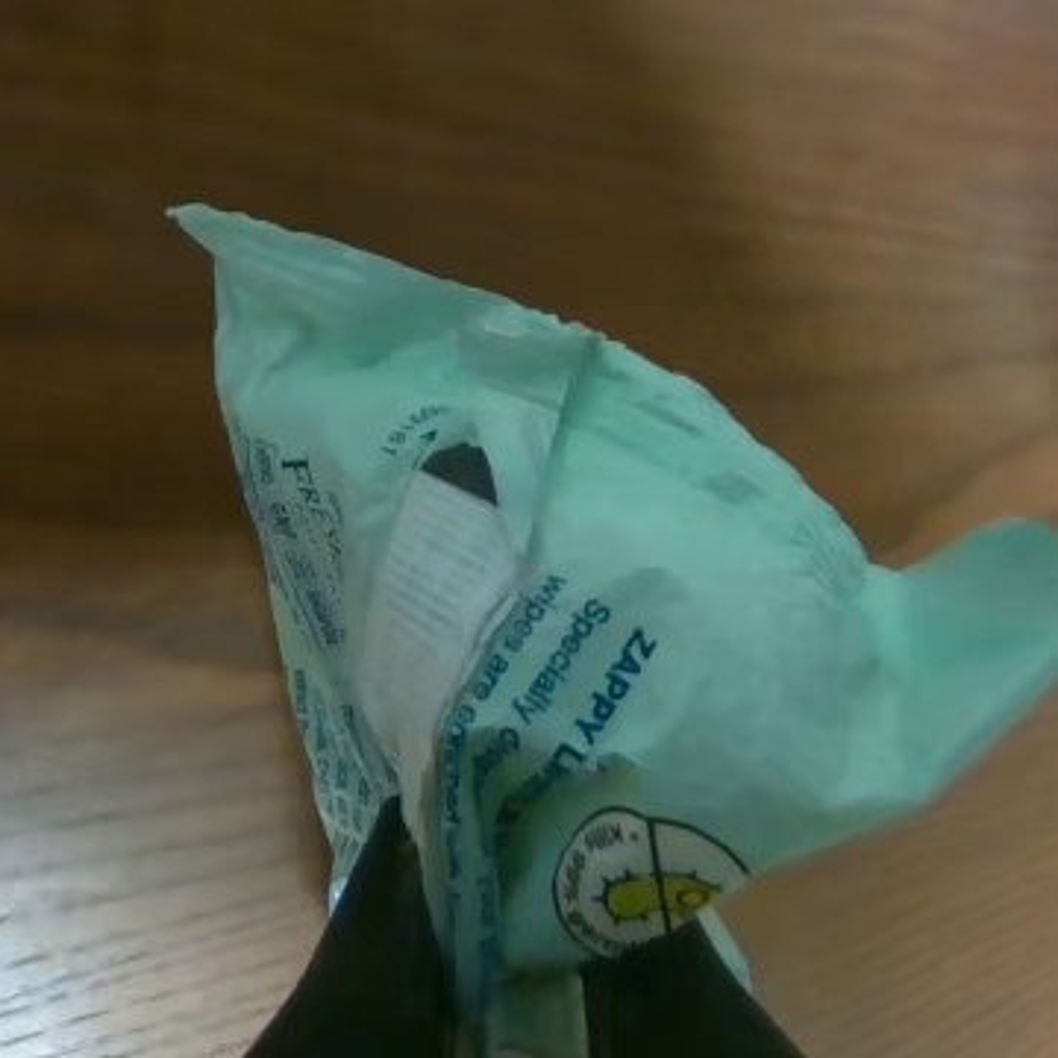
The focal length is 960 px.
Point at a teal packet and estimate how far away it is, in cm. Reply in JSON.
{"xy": [612, 659], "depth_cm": 6.4}
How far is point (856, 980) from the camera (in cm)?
22.8
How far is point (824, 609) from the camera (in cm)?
6.9
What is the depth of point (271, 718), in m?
0.148
